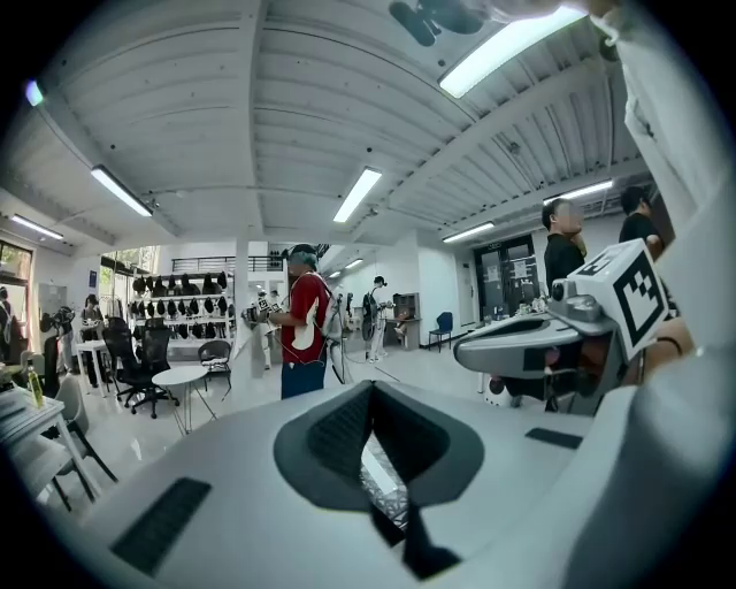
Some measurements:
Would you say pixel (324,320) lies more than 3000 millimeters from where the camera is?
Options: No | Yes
No
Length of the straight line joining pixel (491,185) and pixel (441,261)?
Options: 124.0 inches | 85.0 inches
85.0 inches
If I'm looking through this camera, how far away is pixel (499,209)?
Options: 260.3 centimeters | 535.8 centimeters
260.3 centimeters
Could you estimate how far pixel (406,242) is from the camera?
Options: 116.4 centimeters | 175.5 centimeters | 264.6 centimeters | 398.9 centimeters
398.9 centimeters
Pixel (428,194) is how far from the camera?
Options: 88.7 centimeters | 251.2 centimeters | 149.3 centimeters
251.2 centimeters
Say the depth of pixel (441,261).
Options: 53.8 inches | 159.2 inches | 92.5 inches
159.2 inches
